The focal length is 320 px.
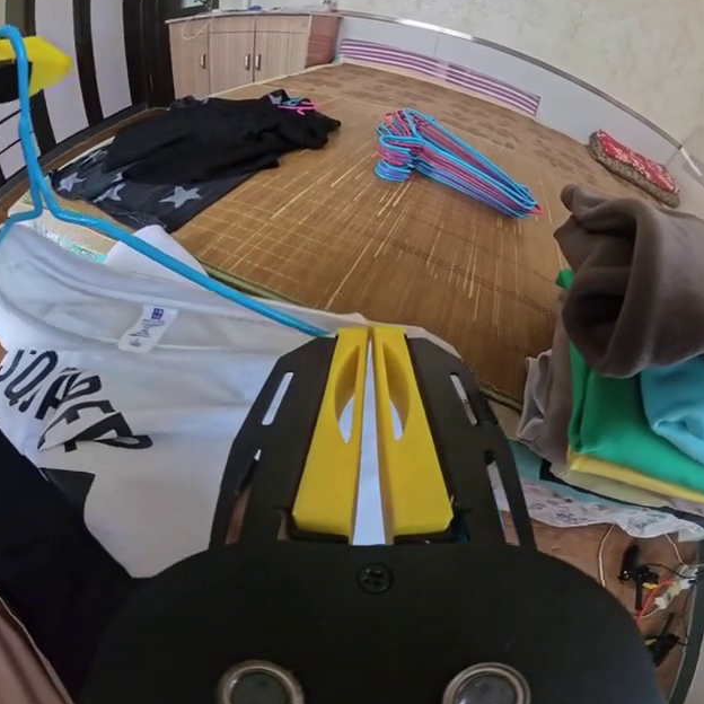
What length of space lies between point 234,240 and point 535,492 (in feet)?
2.18

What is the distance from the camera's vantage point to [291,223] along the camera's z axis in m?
0.52

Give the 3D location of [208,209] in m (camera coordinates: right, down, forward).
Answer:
(-0.268, -0.257, 0.517)

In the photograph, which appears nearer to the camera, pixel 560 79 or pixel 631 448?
pixel 631 448

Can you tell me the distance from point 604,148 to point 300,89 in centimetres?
177.2

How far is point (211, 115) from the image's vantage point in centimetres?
77.8

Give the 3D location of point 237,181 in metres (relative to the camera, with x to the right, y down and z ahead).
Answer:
(-0.244, -0.349, 0.581)

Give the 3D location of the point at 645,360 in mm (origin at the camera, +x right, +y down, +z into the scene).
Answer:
(152, 7, 121)

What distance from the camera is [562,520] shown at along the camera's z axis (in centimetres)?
54.5

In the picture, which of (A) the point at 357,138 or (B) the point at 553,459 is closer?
(B) the point at 553,459

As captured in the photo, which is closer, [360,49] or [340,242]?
[340,242]

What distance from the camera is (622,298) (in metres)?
0.16

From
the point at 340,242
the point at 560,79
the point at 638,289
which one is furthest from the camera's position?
the point at 560,79

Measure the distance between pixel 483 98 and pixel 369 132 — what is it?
5.012ft

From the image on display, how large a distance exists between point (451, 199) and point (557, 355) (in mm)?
503

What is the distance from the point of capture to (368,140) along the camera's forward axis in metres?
0.80

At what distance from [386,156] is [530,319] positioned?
45.5 cm

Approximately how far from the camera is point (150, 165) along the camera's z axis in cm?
57.7

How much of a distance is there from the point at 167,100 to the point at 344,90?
2.87 meters

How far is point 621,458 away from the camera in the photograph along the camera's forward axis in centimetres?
18.3

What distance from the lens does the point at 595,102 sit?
1.30 meters

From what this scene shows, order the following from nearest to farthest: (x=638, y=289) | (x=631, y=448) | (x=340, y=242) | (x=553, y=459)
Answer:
1. (x=638, y=289)
2. (x=631, y=448)
3. (x=553, y=459)
4. (x=340, y=242)

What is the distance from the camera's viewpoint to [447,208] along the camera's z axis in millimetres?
633
